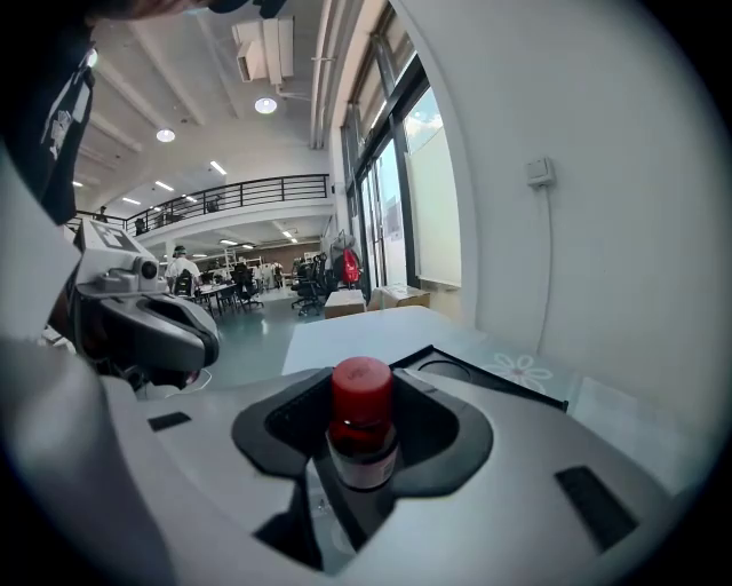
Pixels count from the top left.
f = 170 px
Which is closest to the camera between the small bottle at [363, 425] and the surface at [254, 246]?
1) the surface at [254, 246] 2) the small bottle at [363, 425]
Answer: 2)
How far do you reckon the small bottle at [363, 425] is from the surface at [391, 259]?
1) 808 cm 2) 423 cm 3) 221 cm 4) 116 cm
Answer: 3)
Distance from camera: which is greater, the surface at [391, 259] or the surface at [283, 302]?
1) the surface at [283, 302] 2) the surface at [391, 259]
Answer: 1)
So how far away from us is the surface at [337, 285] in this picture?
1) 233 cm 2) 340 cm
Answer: 2)
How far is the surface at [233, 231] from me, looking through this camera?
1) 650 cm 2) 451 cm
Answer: 2)
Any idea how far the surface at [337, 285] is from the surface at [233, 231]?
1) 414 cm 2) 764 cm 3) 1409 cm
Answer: 1)
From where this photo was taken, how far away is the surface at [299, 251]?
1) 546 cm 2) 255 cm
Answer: 1)
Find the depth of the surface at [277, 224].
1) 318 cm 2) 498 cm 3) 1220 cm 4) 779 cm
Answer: 2)
